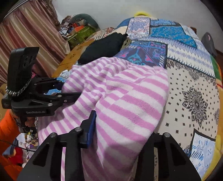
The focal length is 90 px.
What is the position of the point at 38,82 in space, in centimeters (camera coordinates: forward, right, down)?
(13.5, -14.7, -1.9)

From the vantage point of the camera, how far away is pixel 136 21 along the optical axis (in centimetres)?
46.4

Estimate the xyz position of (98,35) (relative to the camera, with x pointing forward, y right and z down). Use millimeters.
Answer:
(903, -136, -719)

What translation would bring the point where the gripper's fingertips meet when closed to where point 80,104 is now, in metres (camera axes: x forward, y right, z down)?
(0.005, -0.047, -0.017)

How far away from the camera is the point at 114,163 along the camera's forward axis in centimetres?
6.0

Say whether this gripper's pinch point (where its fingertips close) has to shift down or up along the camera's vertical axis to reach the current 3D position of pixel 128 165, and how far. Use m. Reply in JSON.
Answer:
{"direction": "down", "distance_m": 0.032}

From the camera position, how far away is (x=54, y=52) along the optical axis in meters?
1.322

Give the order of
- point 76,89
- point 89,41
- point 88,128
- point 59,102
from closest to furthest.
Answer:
point 88,128, point 59,102, point 76,89, point 89,41

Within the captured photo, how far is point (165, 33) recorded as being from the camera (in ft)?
0.958

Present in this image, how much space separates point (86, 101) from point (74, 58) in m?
0.697

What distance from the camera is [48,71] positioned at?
1.305 meters

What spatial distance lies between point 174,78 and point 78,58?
691 millimetres

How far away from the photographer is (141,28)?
423 millimetres

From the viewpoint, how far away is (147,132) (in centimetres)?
6.4

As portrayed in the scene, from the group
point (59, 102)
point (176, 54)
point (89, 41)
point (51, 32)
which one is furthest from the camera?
point (51, 32)

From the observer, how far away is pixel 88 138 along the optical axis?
0.068 meters

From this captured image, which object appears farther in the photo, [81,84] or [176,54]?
[176,54]

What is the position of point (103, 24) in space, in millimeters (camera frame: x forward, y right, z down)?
(1289, -110, -1331)

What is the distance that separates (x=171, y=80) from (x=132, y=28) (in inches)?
19.78

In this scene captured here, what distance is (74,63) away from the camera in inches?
24.99

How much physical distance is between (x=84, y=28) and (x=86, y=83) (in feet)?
5.539

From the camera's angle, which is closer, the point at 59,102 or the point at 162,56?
the point at 59,102

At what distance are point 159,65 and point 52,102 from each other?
280 mm

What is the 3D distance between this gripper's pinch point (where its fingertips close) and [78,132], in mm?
64

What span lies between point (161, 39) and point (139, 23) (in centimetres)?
34.7

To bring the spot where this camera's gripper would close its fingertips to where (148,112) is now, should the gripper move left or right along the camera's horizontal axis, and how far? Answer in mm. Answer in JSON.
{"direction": "right", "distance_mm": 37}

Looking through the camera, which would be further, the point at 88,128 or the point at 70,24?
the point at 70,24
